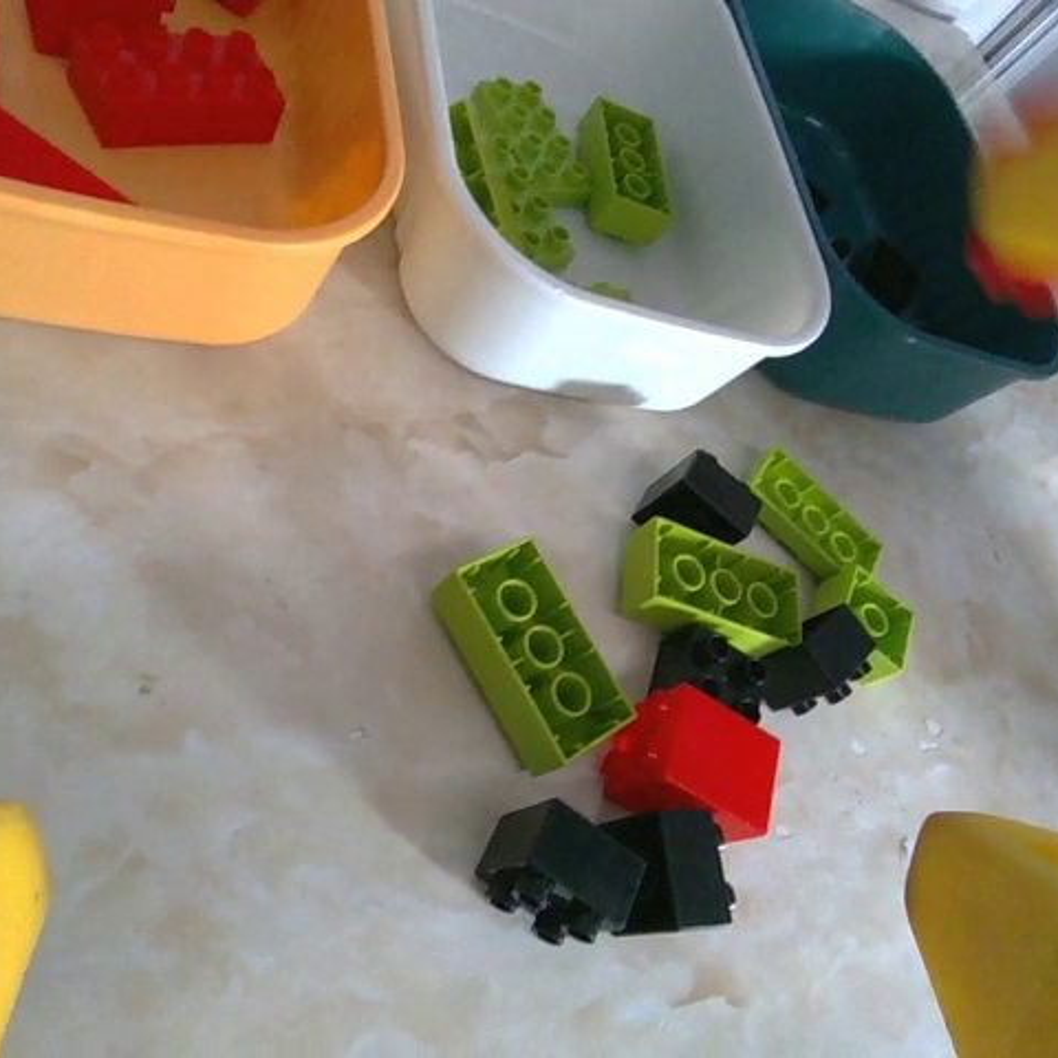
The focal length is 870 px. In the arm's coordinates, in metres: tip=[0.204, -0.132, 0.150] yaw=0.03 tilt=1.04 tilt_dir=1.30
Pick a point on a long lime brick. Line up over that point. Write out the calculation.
Long lime brick: pixel (525, 649)
Going straight down, the gripper lands at: (206, 939)
Offset right in the picture ≈ 0.075 m
Offset up in the picture ≈ 0.079 m
Picture right, in the arm's axes = (cos(yaw), sin(yaw)) = (cos(0.03), sin(0.03)) = (1.000, 0.030)
Picture up, in the arm's axes = (-sin(yaw), cos(yaw)) = (-0.030, 1.000)
Move = offset right * picture right + offset up * picture up = 0.075 * (1.000, 0.030) + 0.079 * (-0.030, 1.000) = (0.073, 0.081) m
New position = tip + move = (0.204, -0.132) + (0.073, 0.081) = (0.277, -0.051) m
Length of the move = sqrt(0.073^2 + 0.081^2) = 0.109 m
Lined up before the move (within 0.02 m)? 0.109 >= 0.02, so no
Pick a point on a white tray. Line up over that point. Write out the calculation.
White tray: pixel (732, 285)
Going straight down, the gripper lands at: (206, 939)
Offset right in the picture ≈ 0.174 m
Offset up in the picture ≈ 0.256 m
Picture right, in the arm's axes = (cos(yaw), sin(yaw)) = (cos(0.03), sin(0.03)) = (1.000, 0.030)
Picture up, in the arm's axes = (-sin(yaw), cos(yaw)) = (-0.030, 1.000)
Move = offset right * picture right + offset up * picture up = 0.174 * (1.000, 0.030) + 0.256 * (-0.030, 1.000) = (0.166, 0.261) m
New position = tip + move = (0.204, -0.132) + (0.166, 0.261) = (0.370, 0.129) m
Length of the move = sqrt(0.166^2 + 0.261^2) = 0.309 m
Lined up before the move (within 0.02 m)? 0.309 >= 0.02, so no
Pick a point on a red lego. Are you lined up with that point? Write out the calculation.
Red lego: pixel (155, 87)
Going straight down, the gripper lands at: (206, 939)
Offset right in the picture ≈ -0.061 m
Offset up in the picture ≈ 0.247 m
Picture right, in the arm's axes = (cos(yaw), sin(yaw)) = (cos(0.03), sin(0.03)) = (1.000, 0.030)
Picture up, in the arm's axes = (-sin(yaw), cos(yaw)) = (-0.030, 1.000)
Move = offset right * picture right + offset up * picture up = -0.061 * (1.000, 0.030) + 0.247 * (-0.030, 1.000) = (-0.068, 0.245) m
New position = tip + move = (0.204, -0.132) + (-0.068, 0.245) = (0.136, 0.113) m
Length of the move = sqrt((-0.068)^2 + 0.245^2) = 0.254 m
Lined up (within 0.02 m)? 0.254 >= 0.02, so no
